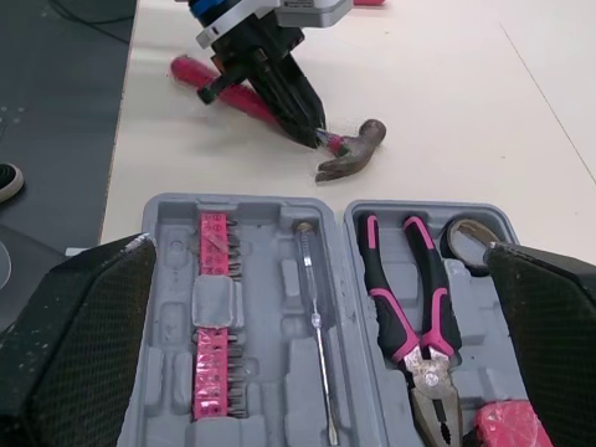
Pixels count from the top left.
Estimate the camera's range to the thin screwdriver @ (316, 320). Spell it out.
twenty-eight centimetres
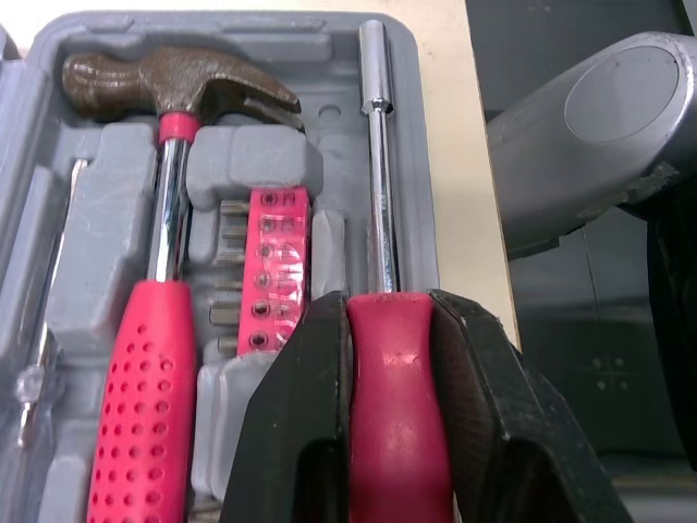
Estimate the camera's range to the long steel nut driver @ (376, 165). Spell it out.
twelve centimetres
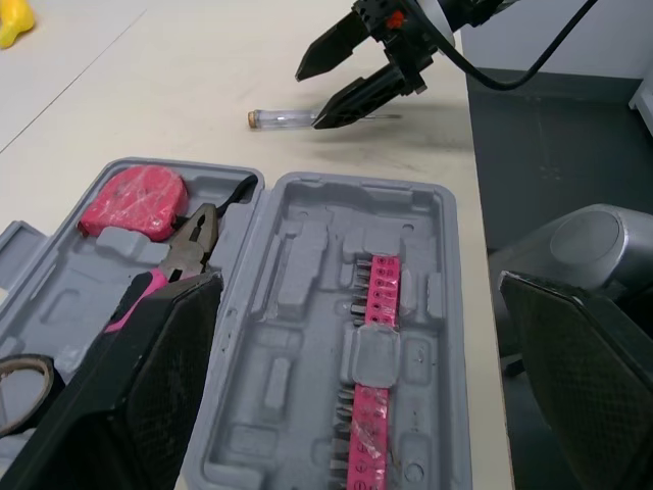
Estimate the camera's range to the pink bit strip @ (369, 419). Spell it out.
eighteen centimetres
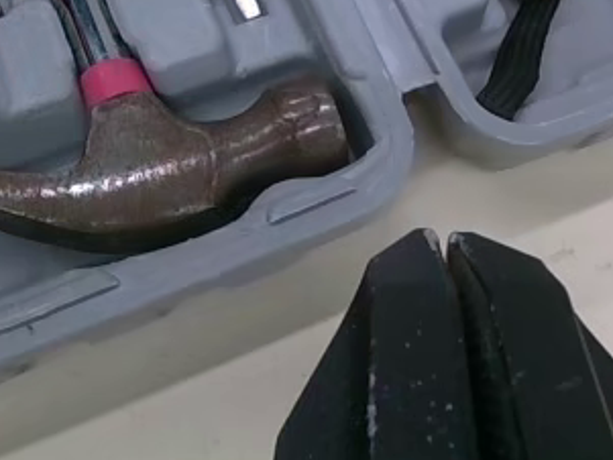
Estimate the camera's range to the grey tool case @ (139, 290). Spell it out.
fourteen centimetres
